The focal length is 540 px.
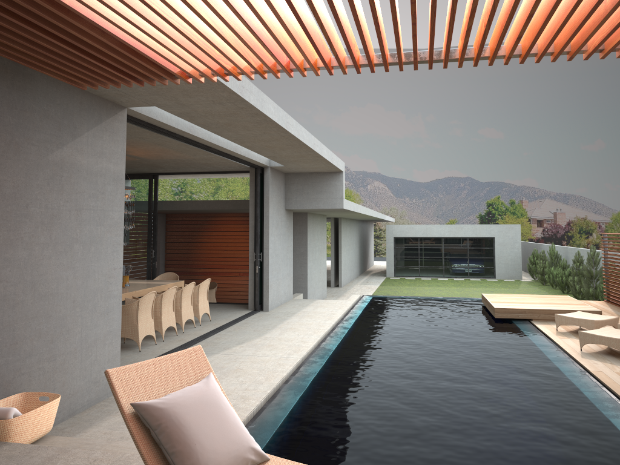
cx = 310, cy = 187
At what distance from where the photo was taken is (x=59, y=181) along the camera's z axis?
513cm

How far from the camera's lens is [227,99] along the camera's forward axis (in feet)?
19.5

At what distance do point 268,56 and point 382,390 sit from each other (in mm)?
4065

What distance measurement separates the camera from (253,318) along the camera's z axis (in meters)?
11.1

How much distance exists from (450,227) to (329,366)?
21.8 meters

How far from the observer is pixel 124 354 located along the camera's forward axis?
776 cm

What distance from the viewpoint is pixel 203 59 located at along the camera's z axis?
3.98 metres

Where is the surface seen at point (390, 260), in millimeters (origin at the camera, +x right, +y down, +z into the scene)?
(4291, 3847, 28405)

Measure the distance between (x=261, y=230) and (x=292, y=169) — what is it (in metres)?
1.67

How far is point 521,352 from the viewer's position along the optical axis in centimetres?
806

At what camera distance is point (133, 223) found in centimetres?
1368

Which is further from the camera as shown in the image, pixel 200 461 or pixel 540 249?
pixel 540 249

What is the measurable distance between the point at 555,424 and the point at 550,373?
1.97 m

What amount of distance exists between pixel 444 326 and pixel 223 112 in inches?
244

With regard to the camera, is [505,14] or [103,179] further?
[103,179]

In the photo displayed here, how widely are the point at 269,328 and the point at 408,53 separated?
705 cm

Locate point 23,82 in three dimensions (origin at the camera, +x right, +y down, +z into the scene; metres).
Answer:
(-2.51, -0.92, 4.68)

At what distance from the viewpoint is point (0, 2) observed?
294 centimetres

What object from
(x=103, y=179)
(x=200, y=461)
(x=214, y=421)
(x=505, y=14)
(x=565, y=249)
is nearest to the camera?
(x=200, y=461)

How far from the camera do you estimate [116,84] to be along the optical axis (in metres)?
4.65

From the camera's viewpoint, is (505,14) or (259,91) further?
(259,91)

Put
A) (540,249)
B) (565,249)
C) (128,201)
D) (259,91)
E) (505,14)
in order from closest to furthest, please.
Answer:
(505,14) < (259,91) < (128,201) < (565,249) < (540,249)

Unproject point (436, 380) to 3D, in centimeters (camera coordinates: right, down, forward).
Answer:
(155, 236, 655)
